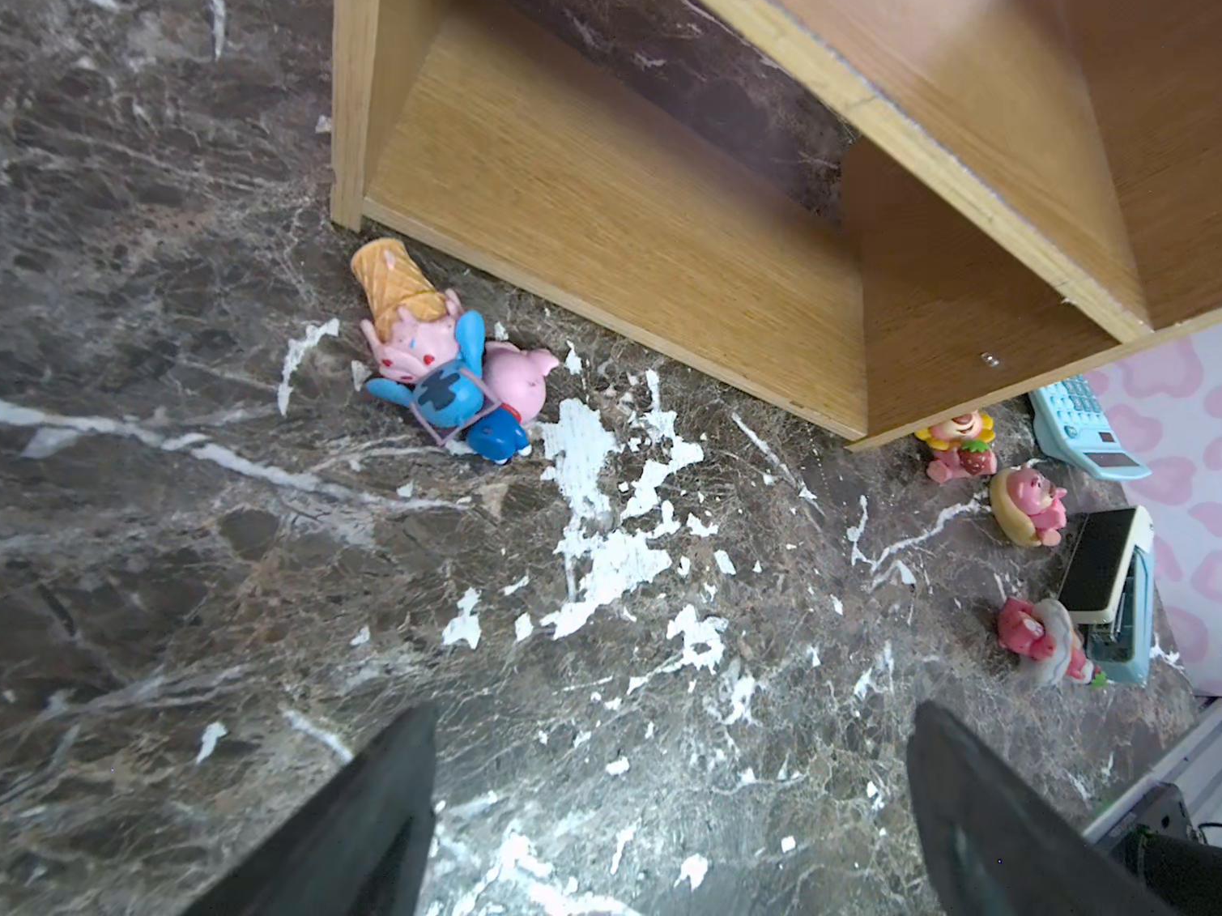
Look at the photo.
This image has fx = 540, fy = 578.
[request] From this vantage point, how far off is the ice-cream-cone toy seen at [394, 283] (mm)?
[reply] That's 214 mm.
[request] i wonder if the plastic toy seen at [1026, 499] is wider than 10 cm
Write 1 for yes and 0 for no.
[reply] 0
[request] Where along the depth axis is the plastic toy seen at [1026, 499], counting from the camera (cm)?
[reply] Maybe 42.9 cm.
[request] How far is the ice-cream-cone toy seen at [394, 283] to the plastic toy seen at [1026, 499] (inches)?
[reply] It comes to 17.9 in.
